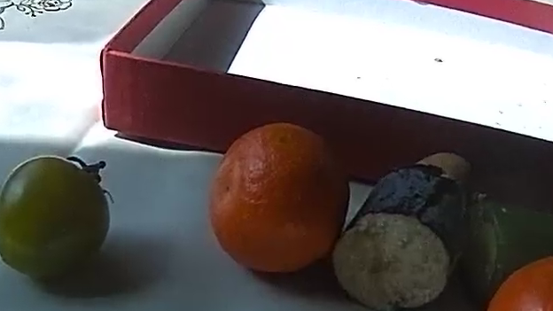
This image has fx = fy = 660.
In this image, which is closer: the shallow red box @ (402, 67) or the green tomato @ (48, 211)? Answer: The green tomato
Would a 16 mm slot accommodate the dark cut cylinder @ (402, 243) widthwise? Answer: No
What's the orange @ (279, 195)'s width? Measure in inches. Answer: About 1.5 in
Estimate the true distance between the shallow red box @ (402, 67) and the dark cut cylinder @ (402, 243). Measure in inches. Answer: About 7.0 in
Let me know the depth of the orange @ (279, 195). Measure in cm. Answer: About 17.7 cm
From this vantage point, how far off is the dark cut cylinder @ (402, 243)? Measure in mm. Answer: About 176 mm
